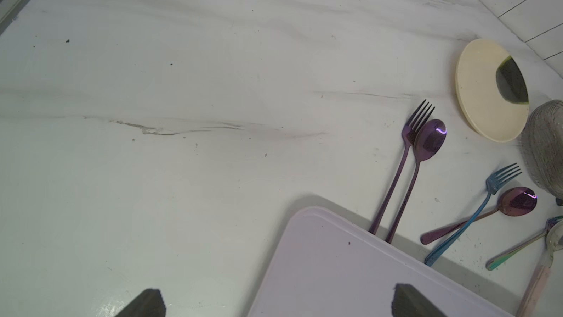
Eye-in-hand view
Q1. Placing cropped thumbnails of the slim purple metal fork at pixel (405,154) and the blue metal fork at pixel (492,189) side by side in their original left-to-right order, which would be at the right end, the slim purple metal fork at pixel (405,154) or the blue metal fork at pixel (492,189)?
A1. the blue metal fork

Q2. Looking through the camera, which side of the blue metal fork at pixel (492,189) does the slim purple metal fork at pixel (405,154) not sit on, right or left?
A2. right

